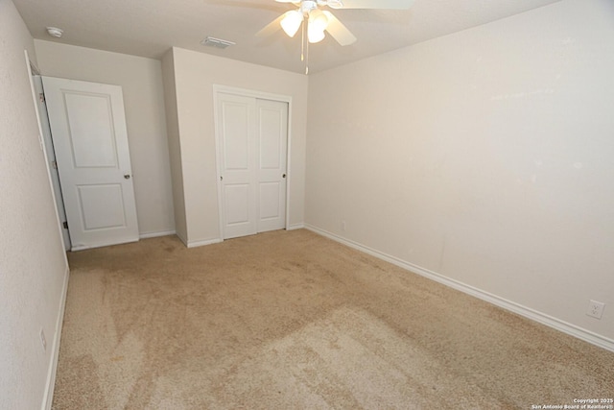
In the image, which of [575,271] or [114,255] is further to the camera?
[114,255]

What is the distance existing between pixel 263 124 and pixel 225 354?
121 inches

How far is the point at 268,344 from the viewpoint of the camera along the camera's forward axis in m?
1.89

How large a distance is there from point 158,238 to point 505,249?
4136mm

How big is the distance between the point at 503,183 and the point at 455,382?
163 centimetres

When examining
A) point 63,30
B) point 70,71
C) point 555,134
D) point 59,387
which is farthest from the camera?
point 70,71

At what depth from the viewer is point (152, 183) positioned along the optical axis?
149 inches

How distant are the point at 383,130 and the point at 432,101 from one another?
617 mm

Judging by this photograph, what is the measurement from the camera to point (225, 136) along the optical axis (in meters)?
3.67

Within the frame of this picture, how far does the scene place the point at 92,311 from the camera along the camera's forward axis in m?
2.18

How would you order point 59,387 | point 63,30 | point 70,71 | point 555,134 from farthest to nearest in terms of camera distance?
point 70,71 → point 63,30 → point 555,134 → point 59,387

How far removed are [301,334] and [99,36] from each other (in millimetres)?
3452

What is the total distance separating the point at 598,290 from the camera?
1.96m

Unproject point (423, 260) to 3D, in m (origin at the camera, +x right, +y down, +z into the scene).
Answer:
(1.28, 0.61, 2.96)

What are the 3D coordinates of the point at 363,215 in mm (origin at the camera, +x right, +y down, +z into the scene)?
(743, 140, 3561)

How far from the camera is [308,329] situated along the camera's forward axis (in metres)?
2.05

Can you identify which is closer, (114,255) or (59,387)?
(59,387)

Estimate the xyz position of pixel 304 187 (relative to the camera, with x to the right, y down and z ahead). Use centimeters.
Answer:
(-4, -29, 450)

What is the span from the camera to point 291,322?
2133mm

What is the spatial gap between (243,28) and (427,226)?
267cm

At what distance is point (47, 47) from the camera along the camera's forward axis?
2.95m

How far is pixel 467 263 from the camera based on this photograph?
8.57 ft

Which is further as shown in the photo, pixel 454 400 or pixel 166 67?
pixel 166 67
